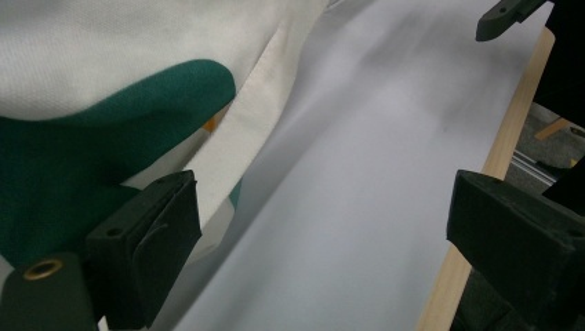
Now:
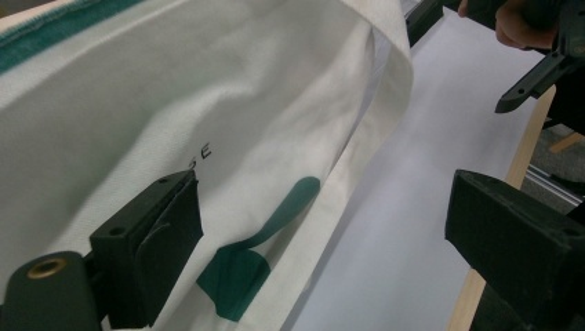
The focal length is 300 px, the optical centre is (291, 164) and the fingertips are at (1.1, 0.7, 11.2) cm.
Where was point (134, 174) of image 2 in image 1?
out of view
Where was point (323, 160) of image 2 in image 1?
[240, 47]
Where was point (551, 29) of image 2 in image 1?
out of view
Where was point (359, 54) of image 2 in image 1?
out of view
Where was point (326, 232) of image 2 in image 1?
[244, 156]
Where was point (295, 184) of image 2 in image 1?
[182, 63]
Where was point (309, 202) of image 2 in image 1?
[219, 109]
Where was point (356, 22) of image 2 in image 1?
out of view
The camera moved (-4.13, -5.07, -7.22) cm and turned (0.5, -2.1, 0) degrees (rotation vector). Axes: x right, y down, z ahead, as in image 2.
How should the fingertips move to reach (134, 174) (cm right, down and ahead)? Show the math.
In image 1: out of view, so can't triangulate
Depth ≈ 12.1 cm
Right of the camera = (x - centre x) × depth / focal length = (134 - 291) × 12.1 / 300 = -6.3 cm
Down from the camera = (y - centre y) × depth / focal length = (174 - 164) × 12.1 / 300 = 0.4 cm
From the fingertips = (right, down, depth) - fingertips = (-6.3, 0.4, 12.1) - (1.1, 0.7, 11.2) = (-7.4, -0.3, 0.9) cm
Between the fingers? no
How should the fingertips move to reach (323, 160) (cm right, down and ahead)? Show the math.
In image 1: (240, 47)
Lens distortion: small
Without the rotation = (240, 47) rotated by (-0.5, 2.1, 0) degrees = (251, 51)
Shift in y = 51 - 160 = -109 px
Pixels from centre = 51 - 164 = -113 px
Depth = (focal length × move down - pixels from centre × move ahead) / shift = (300 × (-5.07) - (-113) × (-7.22)) / (-109) = (-1521 - 815.86) / (-109) = -2336.86 / (-109) = 21.4 cm
Right of the camera = (x - centre x) × depth / focal length = (323 - 291) × 21.4 / 300 = 2.3 cm
Down from the camera = (y - centre y) × depth / focal length = (160 - 164) × 21.4 / 300 = -0.3 cm
From the fingertips = (right, down, depth) - fingertips = (2.3, -0.3, 21.4) - (1.1, 0.7, 11.2) = (1.2, -1.0, 10.2) cm
Between the fingers? no
